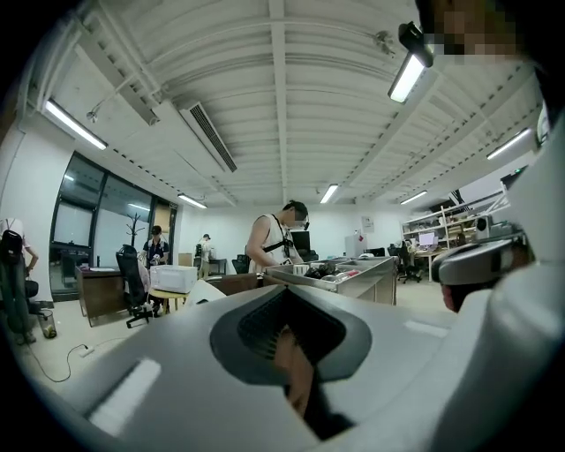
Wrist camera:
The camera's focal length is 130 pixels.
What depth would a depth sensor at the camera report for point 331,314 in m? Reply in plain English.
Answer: The camera is separated from point 331,314 by 0.065 metres.
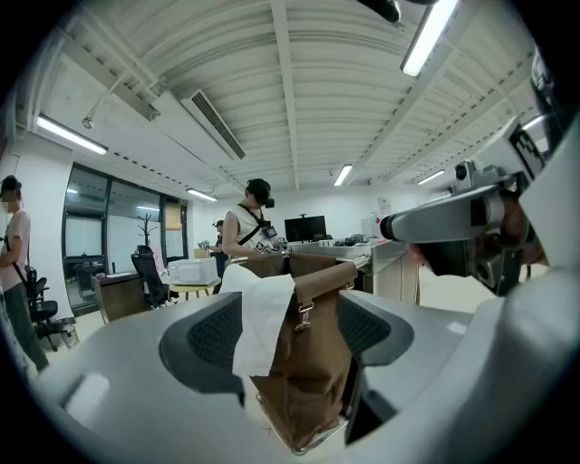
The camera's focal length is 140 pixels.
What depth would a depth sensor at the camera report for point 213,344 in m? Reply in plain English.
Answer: The camera is separated from point 213,344 by 0.055 metres.
